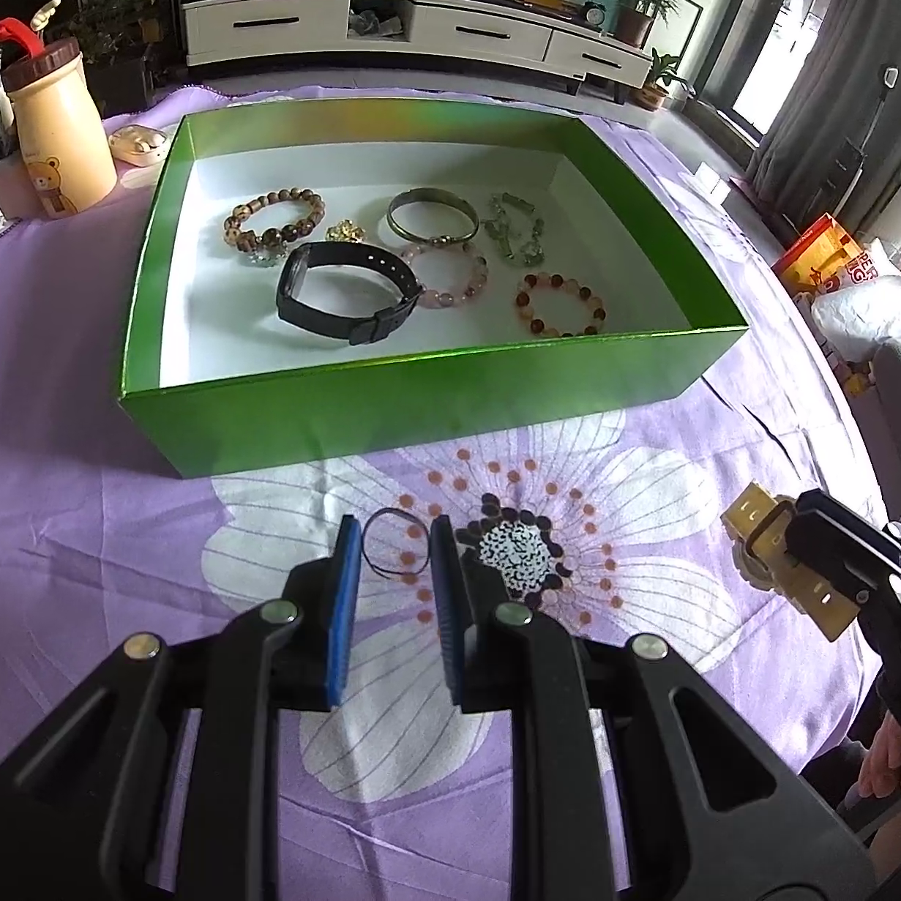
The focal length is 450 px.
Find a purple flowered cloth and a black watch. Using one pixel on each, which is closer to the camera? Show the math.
Purple flowered cloth: at (33, 532), depth: about 15.8 cm
Black watch: at (375, 327), depth: about 21.5 cm
Depths: 15.8 < 21.5
Closer: purple flowered cloth
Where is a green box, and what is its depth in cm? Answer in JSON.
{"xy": [309, 413], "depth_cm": 15.4}
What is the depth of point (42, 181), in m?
0.227
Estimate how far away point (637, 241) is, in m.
0.241
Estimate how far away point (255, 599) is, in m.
0.164
